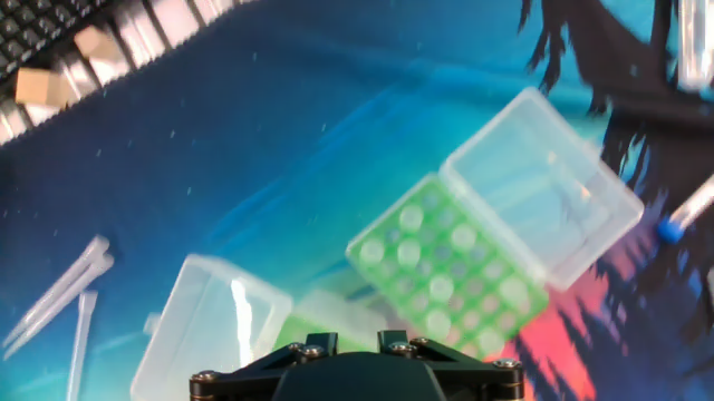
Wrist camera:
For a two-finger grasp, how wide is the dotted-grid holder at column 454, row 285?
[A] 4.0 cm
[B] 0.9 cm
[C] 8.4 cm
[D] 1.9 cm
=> C
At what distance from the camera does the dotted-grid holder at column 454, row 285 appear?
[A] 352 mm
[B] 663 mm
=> A
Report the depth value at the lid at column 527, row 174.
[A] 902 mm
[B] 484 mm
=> B
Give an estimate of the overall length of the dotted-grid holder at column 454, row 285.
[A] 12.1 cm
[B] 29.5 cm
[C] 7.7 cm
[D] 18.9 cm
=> A
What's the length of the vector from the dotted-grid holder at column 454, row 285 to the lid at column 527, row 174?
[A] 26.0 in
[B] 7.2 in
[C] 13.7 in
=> B
